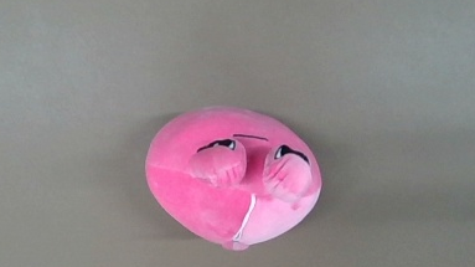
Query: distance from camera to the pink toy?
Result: about 16.4 in
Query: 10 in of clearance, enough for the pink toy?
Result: yes
